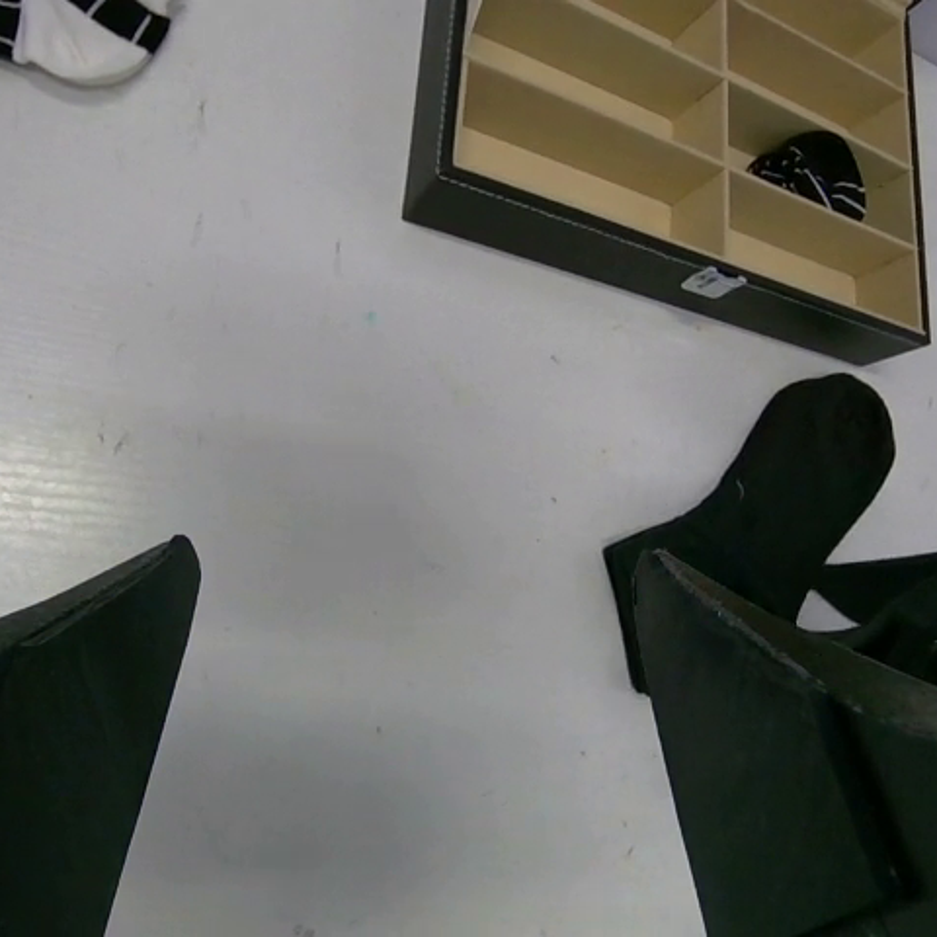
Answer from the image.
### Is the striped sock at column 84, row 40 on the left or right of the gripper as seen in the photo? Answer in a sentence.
I'd say left.

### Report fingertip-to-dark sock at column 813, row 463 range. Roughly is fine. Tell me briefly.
Around 40 cm to the dark sock at column 813, row 463.

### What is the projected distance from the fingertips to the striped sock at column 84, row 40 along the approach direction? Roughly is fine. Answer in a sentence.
I'd say 26 cm.

